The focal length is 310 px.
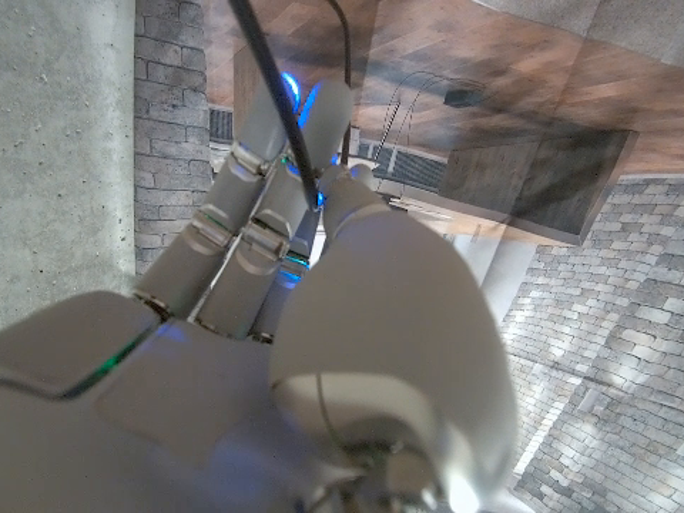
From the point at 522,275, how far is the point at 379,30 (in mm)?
326

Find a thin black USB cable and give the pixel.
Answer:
[287, 116]

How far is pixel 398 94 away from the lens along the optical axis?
0.392 meters

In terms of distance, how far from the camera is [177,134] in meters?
0.457

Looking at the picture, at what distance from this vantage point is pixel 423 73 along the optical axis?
1.258ft

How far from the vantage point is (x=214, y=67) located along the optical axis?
42.8 cm

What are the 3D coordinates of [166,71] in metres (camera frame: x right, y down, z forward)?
(-0.245, -0.236, 0.429)

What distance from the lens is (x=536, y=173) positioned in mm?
392

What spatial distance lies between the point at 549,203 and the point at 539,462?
38.3cm

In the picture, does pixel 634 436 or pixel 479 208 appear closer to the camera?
pixel 479 208

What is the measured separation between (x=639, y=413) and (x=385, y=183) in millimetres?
454

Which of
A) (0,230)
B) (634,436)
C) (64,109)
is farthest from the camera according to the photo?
(634,436)

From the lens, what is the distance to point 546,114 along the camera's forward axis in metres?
0.375

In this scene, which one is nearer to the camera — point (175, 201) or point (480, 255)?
point (480, 255)

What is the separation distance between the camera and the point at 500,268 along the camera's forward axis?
428 millimetres

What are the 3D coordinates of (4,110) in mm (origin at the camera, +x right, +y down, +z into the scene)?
(-409, -163, 361)

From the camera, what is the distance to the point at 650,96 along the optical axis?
0.350 meters

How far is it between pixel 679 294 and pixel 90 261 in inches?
32.74
